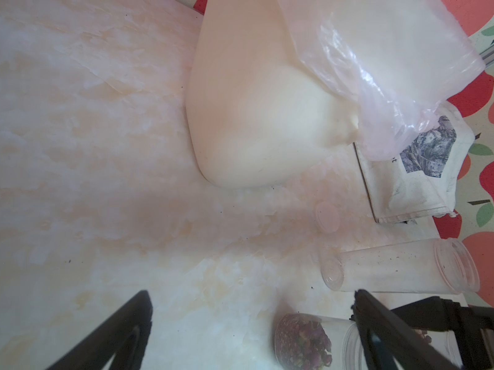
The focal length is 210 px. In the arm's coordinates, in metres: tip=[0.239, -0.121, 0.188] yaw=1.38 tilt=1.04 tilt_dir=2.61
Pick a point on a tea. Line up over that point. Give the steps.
Tea: at (305, 339)
Going straight down, the gripper lands at: (174, 296)
Error right in the image ≈ 0.123 m
Error up in the image ≈ -0.037 m
Image right, in the arm's axes = (cos(yaw), sin(yaw)) = (cos(1.38), sin(1.38)) = (0.190, 0.982)
Image up, in the arm's axes = (-sin(yaw), cos(yaw)) = (-0.982, 0.190)
Move = error right × image right + error up × image up = 0.123 × (0.190, 0.982) + (-0.037) × (-0.982, 0.190) = (0.060, 0.114) m
Goal = tip + move = (0.239, -0.121) + (0.060, 0.114) = (0.299, -0.007) m
Length of the move = √(0.060² + 0.114²) = 0.129 m
Lined up before moving (within 0.02 m)? 0.129 ≥ 0.02, so no
